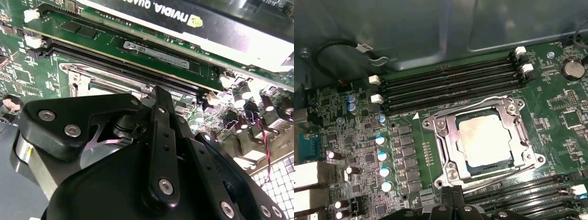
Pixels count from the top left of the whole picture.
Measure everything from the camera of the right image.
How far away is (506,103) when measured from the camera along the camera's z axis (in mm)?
201

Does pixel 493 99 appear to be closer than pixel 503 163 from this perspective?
No

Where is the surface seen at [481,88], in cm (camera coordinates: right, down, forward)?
(4.2, -2.2, 20.8)

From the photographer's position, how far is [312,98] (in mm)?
205

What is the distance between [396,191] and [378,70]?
12.1cm

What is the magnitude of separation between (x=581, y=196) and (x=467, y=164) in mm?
95

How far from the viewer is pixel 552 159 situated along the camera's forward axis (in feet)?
0.613

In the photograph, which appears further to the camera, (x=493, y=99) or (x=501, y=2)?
(x=493, y=99)

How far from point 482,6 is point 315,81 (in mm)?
169

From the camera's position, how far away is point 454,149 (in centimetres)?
18.4

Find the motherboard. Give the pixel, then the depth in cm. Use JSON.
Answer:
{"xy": [562, 114], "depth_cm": 20.2}

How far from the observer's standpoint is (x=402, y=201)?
0.572 feet

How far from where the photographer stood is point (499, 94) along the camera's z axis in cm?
20.8

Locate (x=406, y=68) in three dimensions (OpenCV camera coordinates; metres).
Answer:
(-0.037, -0.044, 0.219)

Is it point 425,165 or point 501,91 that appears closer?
point 425,165

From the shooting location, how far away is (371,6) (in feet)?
0.465

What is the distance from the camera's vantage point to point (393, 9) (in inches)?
5.84

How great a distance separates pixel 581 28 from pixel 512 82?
3.54 inches

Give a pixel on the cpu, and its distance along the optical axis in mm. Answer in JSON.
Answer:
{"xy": [485, 140], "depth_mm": 184}
